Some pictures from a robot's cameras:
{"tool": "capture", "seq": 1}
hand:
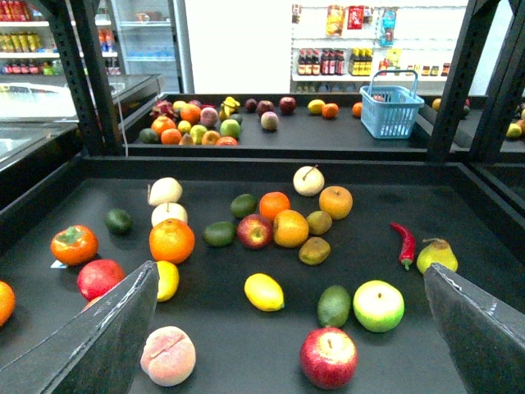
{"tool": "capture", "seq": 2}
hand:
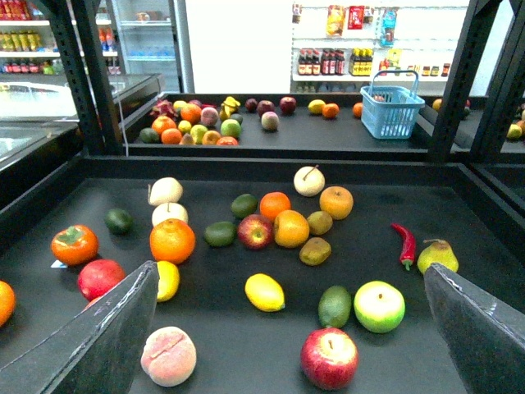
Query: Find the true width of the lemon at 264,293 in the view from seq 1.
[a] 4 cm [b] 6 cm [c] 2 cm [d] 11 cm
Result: [b]
